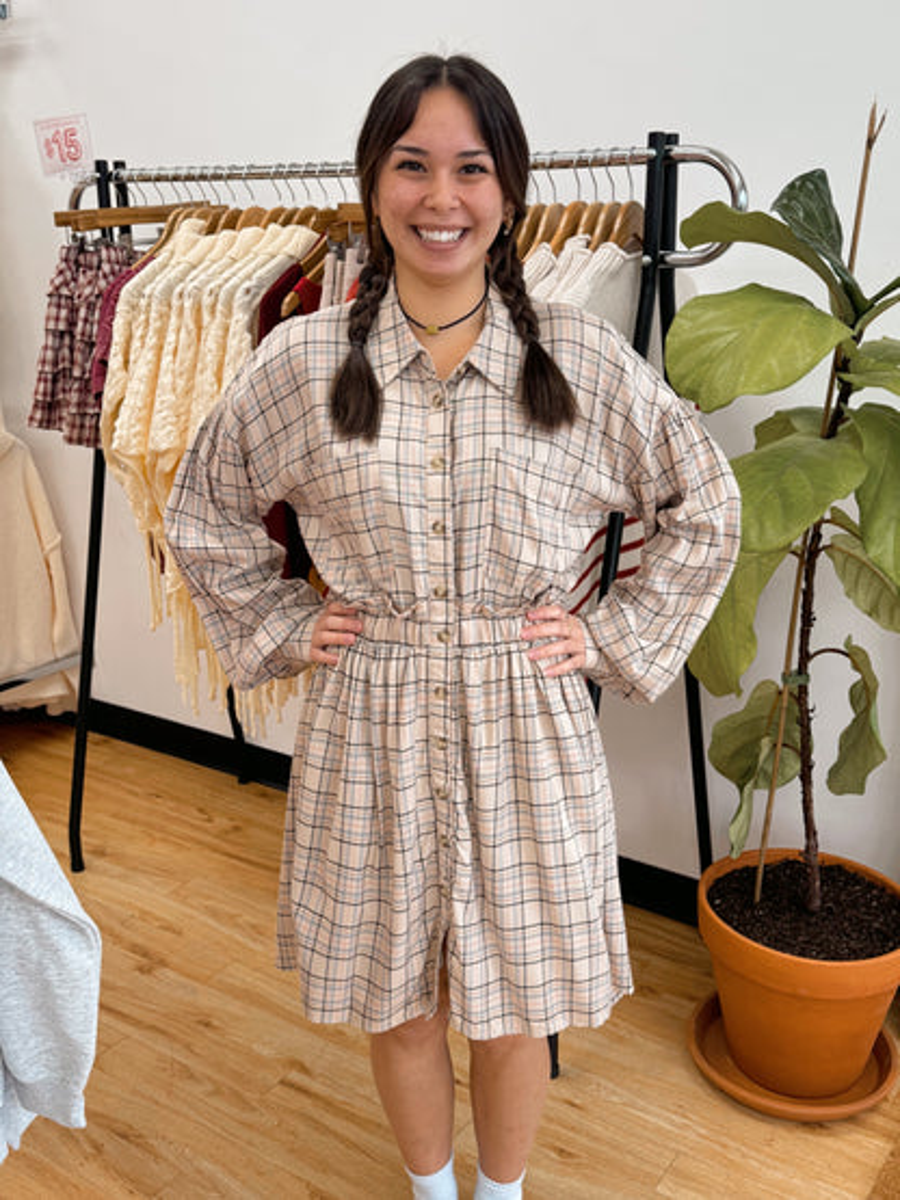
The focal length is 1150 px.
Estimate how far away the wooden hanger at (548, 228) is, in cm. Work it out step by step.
Edges: (554, 203), (535, 249)
Physical size: about 7.7 cm
Size in pixels = sqrt((554 - 535)^2 + (249 - 203)^2) = 50 px
Depth = focal length * physical size / size in pixels = 1150 * 7.7 / 50 = 177.1 cm
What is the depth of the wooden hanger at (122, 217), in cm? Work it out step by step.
Edges: (53, 214), (209, 204)
Physical size: about 29.4 cm
Size in pixels = sqrt((209 - 53)^2 + (214 - 204)^2) = 156 px
Depth = focal length * physical size / size in pixels = 1150 * 29.4 / 156 = 216.7 cm
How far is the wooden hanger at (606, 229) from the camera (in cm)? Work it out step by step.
Edges: (613, 201), (595, 251)
Physical size: about 7.9 cm
Size in pixels = sqrt((613 - 595)^2 + (251 - 201)^2) = 53 px
Depth = focal length * physical size / size in pixels = 1150 * 7.9 / 53 = 171.4 cm
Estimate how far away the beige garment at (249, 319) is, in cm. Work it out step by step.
Edges: (312, 231), (219, 392)
Physical size: about 30.7 cm
Size in pixels = sqrt((312 - 219)^2 + (392 - 231)^2) = 186 px
Depth = focal length * physical size / size in pixels = 1150 * 30.7 / 186 = 189.8 cm
